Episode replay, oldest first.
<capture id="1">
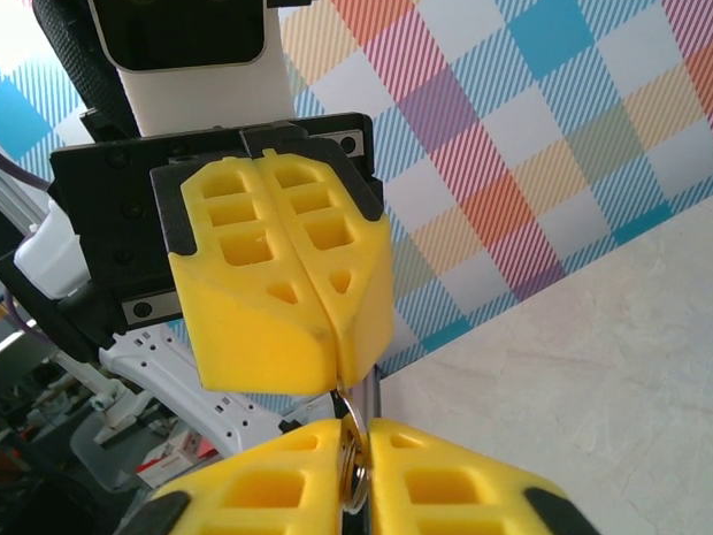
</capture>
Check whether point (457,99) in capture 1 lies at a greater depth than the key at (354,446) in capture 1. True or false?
True.
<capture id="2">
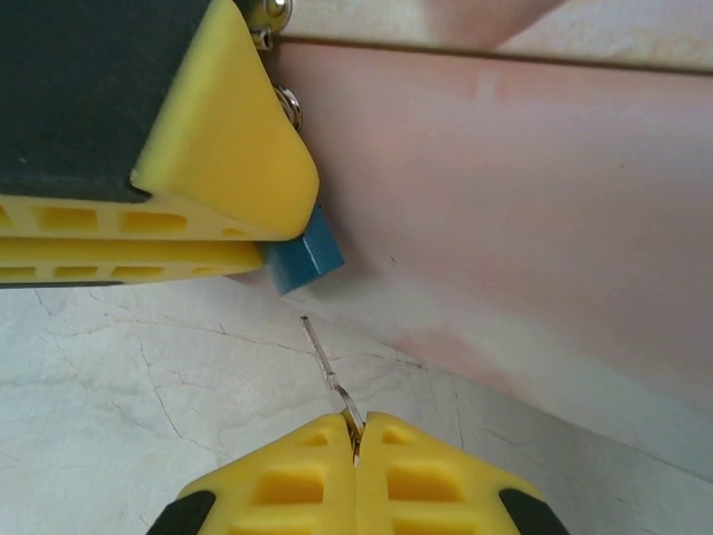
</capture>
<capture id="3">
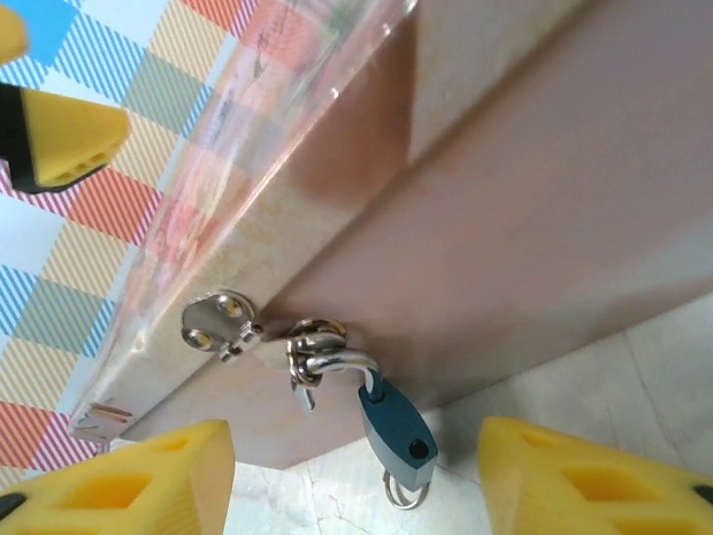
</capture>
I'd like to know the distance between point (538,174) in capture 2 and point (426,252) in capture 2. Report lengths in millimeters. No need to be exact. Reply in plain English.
distance from point (538,174) in capture 2 to point (426,252) in capture 2 is roughly 28 mm
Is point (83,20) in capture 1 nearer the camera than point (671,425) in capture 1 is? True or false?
True.
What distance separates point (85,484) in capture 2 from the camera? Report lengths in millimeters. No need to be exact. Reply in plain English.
Point (85,484) in capture 2 is at a depth of 183 mm.
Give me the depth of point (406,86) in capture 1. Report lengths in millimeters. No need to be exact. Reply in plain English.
Relative to the camera, point (406,86) in capture 1 sits at a depth of 636 mm.
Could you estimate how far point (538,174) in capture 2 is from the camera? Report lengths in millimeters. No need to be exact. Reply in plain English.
The depth at point (538,174) in capture 2 is 78 mm.
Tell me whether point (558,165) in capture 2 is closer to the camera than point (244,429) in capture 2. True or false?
True.
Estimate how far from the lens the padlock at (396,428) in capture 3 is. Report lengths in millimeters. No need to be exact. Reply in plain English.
The distance between the camera and the padlock at (396,428) in capture 3 comes out to 112 mm.
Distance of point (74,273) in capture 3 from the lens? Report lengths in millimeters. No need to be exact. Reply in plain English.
From the lens, point (74,273) in capture 3 is about 624 mm away.
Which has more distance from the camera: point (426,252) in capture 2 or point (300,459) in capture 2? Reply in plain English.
Of the two, point (300,459) in capture 2 and point (426,252) in capture 2, the farther is point (426,252) in capture 2.
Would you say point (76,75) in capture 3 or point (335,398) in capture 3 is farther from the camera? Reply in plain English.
From the camera's viewpoint, the farther of point (76,75) in capture 3 and point (335,398) in capture 3 is point (76,75) in capture 3.
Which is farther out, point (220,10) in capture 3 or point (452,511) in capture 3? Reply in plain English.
Looking at point (220,10) in capture 3 and point (452,511) in capture 3, the one further back is point (220,10) in capture 3.
